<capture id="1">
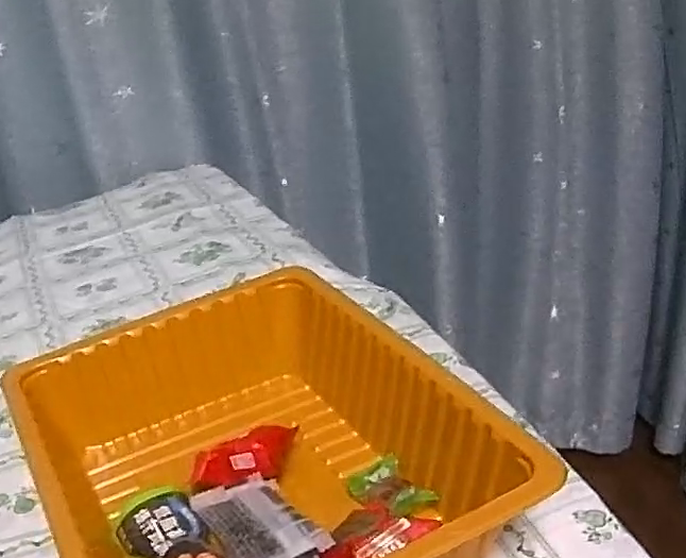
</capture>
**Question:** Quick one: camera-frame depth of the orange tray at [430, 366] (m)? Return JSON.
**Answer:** {"value_m": 0.42}

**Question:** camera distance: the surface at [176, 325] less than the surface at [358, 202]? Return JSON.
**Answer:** {"value": true}

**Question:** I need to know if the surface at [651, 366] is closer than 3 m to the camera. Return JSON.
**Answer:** {"value": true}

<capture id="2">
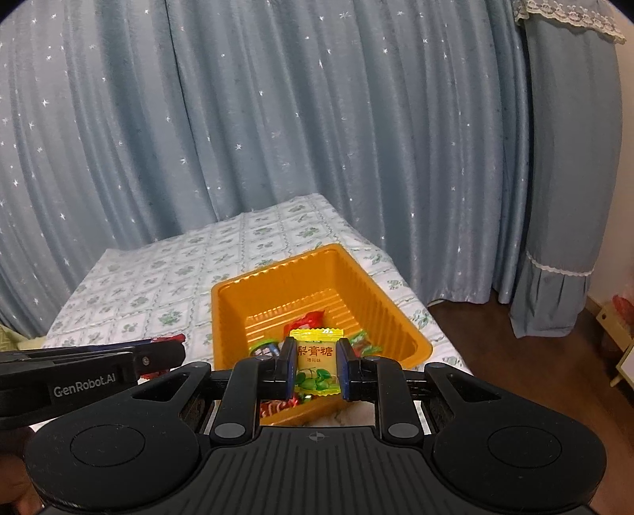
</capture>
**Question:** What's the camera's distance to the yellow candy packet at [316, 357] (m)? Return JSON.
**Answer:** {"value_m": 0.13}

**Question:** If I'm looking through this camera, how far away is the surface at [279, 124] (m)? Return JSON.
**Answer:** {"value_m": 0.81}

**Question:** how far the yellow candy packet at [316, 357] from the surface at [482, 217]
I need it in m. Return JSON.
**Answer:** {"value_m": 1.28}

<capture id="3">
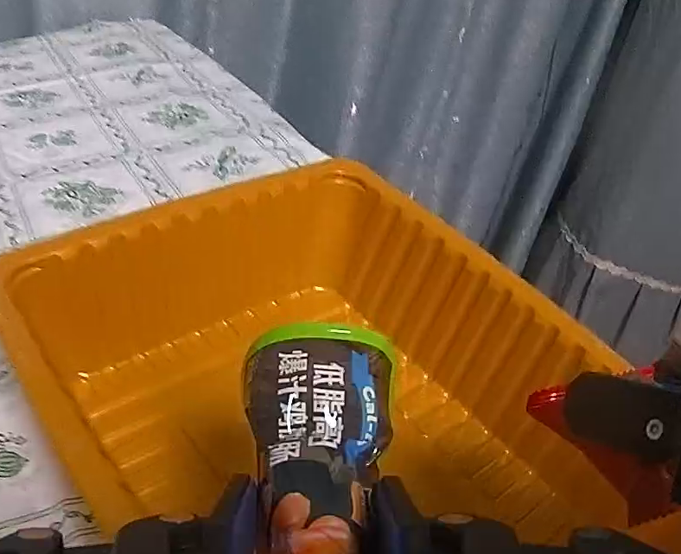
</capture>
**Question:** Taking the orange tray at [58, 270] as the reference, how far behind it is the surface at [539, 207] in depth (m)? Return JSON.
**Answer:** {"value_m": 1.10}

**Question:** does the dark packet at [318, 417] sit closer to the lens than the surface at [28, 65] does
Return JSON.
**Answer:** {"value": true}

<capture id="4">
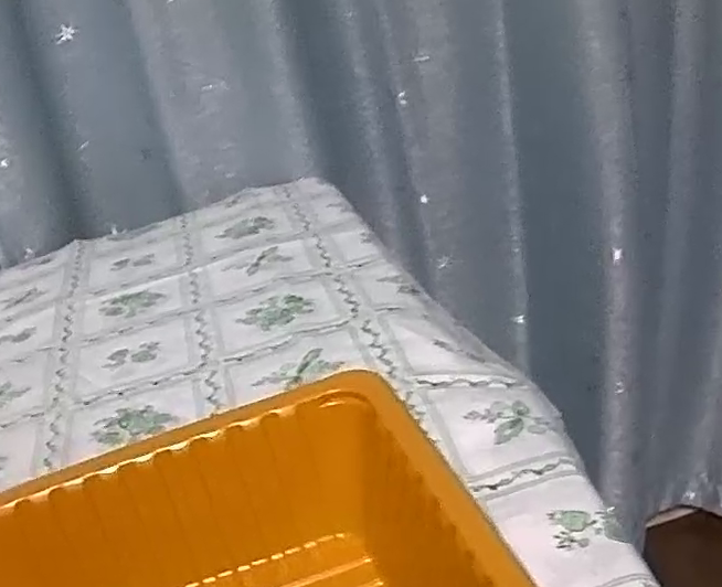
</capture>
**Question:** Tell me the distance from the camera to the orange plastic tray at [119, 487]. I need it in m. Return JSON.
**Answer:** {"value_m": 0.34}

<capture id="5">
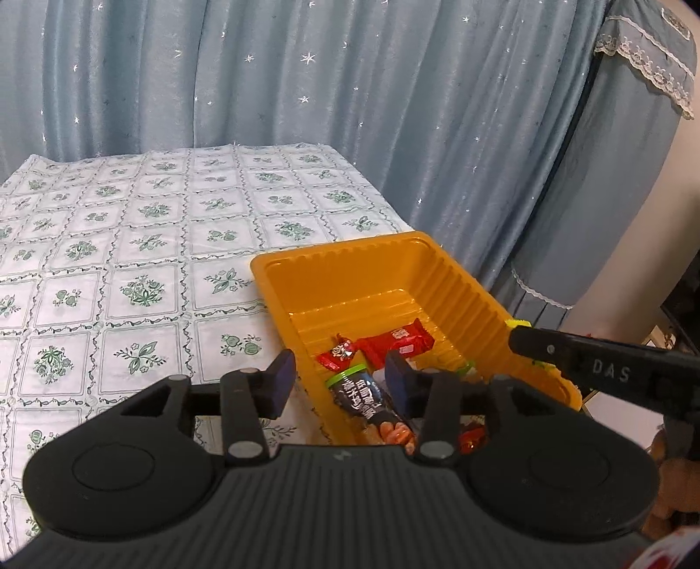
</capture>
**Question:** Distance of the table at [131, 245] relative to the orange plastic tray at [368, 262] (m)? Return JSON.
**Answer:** {"value_m": 0.30}

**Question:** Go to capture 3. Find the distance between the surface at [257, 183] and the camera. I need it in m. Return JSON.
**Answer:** {"value_m": 0.33}

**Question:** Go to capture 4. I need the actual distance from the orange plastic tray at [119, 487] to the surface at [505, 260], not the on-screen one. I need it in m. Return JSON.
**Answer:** {"value_m": 0.74}

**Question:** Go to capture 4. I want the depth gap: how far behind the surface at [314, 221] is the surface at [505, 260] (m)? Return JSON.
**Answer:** {"value_m": 0.30}

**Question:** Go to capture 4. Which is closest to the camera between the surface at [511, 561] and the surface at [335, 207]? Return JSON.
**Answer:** {"value": "surface at [511, 561]"}

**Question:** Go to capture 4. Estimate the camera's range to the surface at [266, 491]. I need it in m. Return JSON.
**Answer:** {"value_m": 0.36}

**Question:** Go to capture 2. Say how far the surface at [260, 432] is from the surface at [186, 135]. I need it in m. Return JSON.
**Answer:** {"value_m": 0.91}

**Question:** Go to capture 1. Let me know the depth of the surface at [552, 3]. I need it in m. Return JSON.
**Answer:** {"value_m": 1.23}

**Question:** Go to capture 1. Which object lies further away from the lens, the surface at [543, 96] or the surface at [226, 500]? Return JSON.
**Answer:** {"value": "surface at [543, 96]"}

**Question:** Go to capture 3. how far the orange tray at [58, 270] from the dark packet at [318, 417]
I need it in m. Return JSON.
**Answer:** {"value_m": 0.16}

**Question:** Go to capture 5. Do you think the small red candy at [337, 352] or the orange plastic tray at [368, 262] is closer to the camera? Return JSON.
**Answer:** {"value": "small red candy"}

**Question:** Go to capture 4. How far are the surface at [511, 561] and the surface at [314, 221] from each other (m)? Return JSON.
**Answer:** {"value_m": 0.49}

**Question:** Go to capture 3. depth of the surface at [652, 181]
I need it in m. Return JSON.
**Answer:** {"value_m": 1.12}

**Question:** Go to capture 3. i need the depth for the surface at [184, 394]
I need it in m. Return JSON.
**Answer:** {"value_m": 0.29}

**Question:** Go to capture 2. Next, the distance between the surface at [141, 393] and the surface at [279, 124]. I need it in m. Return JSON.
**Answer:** {"value_m": 0.89}

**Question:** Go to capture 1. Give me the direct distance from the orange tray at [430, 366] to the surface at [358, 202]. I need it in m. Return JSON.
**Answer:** {"value_m": 0.79}

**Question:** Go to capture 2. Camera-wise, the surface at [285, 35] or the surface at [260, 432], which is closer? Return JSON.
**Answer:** {"value": "surface at [260, 432]"}

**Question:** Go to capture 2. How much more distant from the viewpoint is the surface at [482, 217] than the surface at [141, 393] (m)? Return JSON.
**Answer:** {"value_m": 1.08}

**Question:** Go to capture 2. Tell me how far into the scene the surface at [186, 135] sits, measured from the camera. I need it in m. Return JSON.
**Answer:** {"value_m": 0.76}

